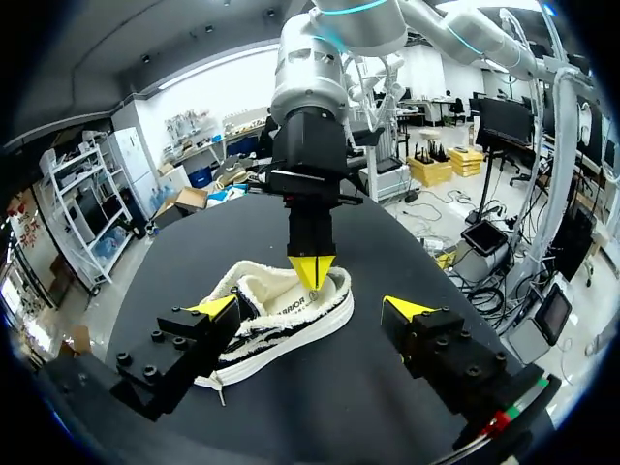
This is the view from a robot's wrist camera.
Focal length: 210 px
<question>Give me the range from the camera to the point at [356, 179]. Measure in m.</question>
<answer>1.9 m</answer>
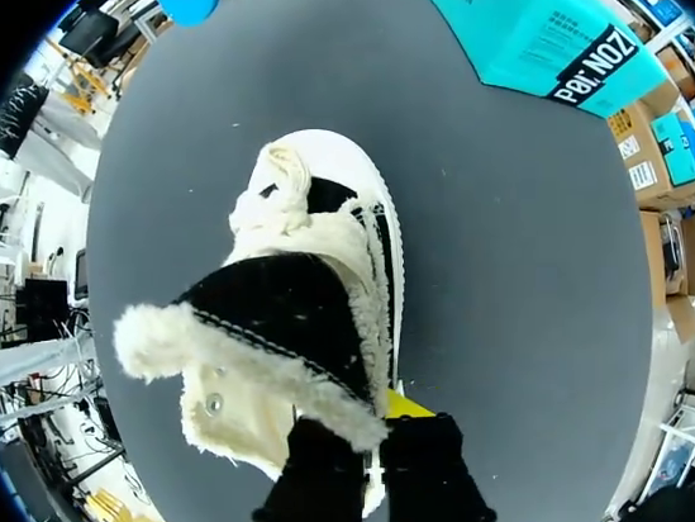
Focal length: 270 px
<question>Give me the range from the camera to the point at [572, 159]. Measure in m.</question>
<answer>0.2 m</answer>
